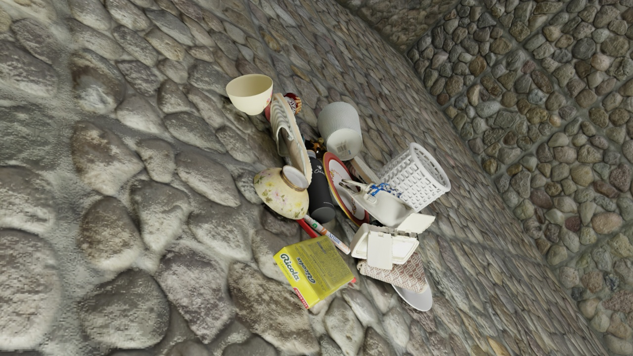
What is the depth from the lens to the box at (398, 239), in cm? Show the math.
Edges: (352, 238), (434, 220)
True size parallel to the image plane ≈ 18.4 cm
Size in pixels = √((434 − 352)² + (238 − 220)²) = 84 px
Focal length ≈ 450 px
Distance from the camera = focal length × true size / size in pixels = 450 × 18.4 / 84 = 98.6 cm
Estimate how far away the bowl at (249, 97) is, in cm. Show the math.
Edges: (225, 89), (273, 89)
True size parallel to the image plane ≈ 12.0 cm
Size in pixels = 273 − 225 = 48 px
Distance from the camera = focal length × true size / size in pixels = 450 × 12.0 / 48 = 112.5 cm
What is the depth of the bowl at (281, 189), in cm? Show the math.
Edges: (253, 184), (309, 184)
True size parallel to the image plane ≈ 12.5 cm
Size in pixels = 309 − 253 = 56 px
Distance from the camera = focal length × true size / size in pixels = 450 × 12.5 / 56 = 100.4 cm
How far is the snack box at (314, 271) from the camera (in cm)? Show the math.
Edges: (296, 242), (331, 295)
True size parallel to the image plane ≈ 12.8 cm
Size in pixels = √((331 − 296)² + (295 − 242)²) = 64 px
Distance from the camera = focal length × true size / size in pixels = 450 × 12.8 / 64 = 90.0 cm
